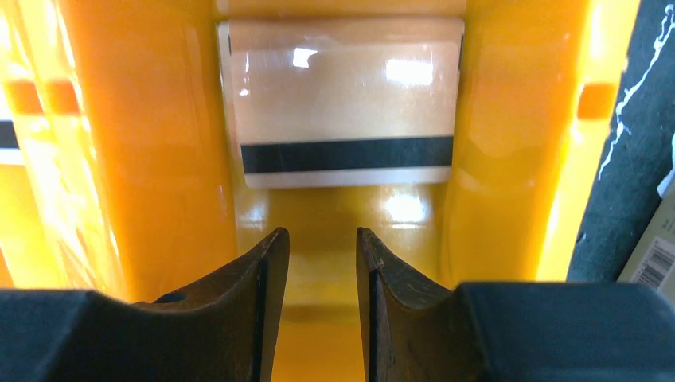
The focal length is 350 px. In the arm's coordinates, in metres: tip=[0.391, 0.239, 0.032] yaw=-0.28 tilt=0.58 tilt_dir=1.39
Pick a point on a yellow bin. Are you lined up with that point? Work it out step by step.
Yellow bin: pixel (224, 119)
Where the gripper would land: (322, 224)
Gap right in the picture: about -0.040 m
Gap up in the picture: about 0.049 m
Picture right, in the arm's axes = (cos(yaw), sin(yaw)) = (cos(-0.28), sin(-0.28)) = (0.961, -0.276)
Picture up, in the arm's axes = (-sin(yaw), cos(yaw)) = (0.276, 0.961)
Move = gap right * picture right + gap up * picture up = -0.040 * (0.961, -0.276) + 0.049 * (0.276, 0.961) = (-0.025, 0.058) m
Goal = tip + move = (0.391, 0.239) + (-0.025, 0.058) = (0.366, 0.297) m
Distance to move = sqrt((-0.025)^2 + 0.058^2) = 0.063 m
Lined up (within 0.02 m)? 0.063 >= 0.02, so no
